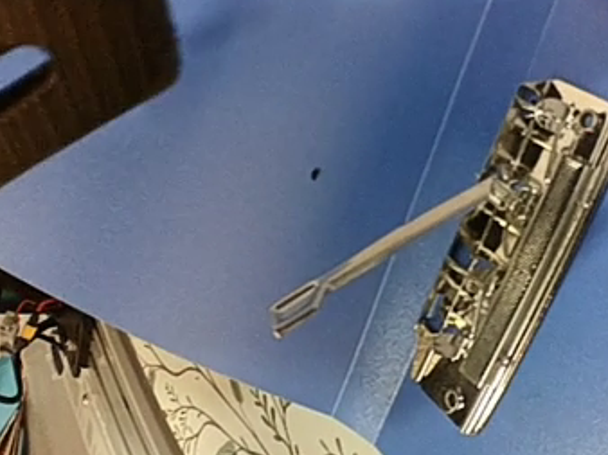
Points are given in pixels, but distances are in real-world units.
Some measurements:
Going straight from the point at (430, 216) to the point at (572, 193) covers 3.6 centimetres.
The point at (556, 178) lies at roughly 14.3 centimetres from the camera.
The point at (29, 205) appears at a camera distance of 18.5 centimetres.
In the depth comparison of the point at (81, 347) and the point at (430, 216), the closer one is the point at (430, 216).
